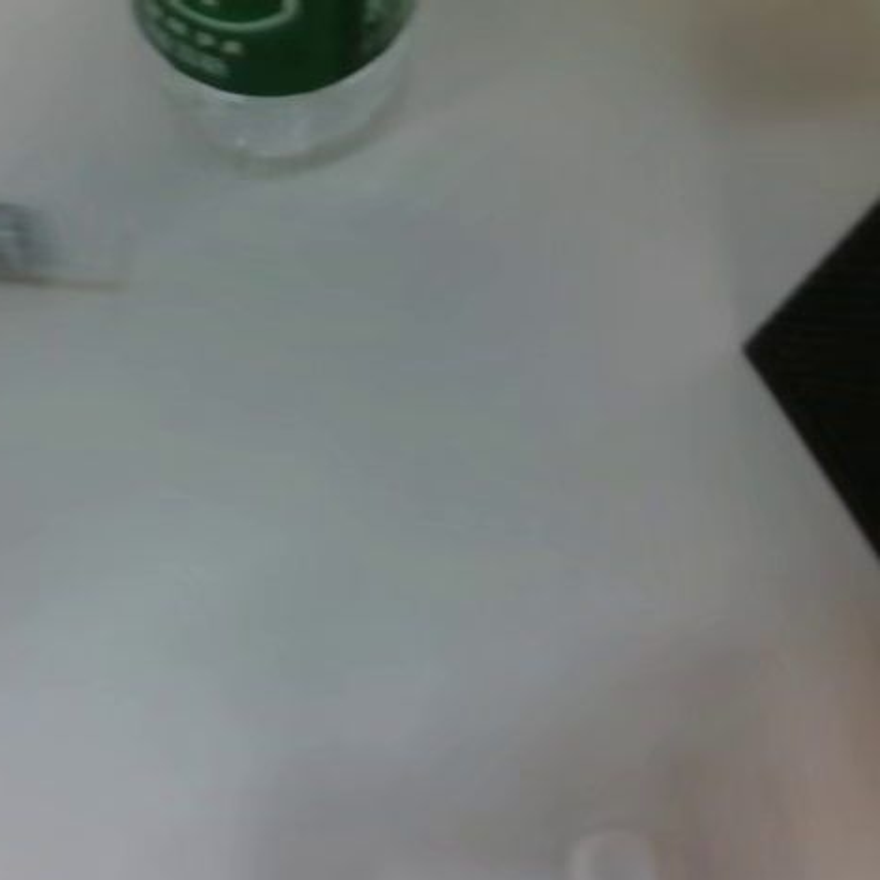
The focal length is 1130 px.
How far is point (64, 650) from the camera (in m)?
0.219
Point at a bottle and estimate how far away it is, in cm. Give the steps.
Location: (276, 79)
Opposite edges: (164, 80), (398, 80)
Span in the image = 398 - 164 = 234 px
Real span ≈ 4.9 cm
Distance = focal length × real span / span in the image = 1130 × 4.9 / 234 = 23.7 cm
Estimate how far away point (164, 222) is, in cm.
24.5
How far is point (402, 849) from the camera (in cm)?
20.8
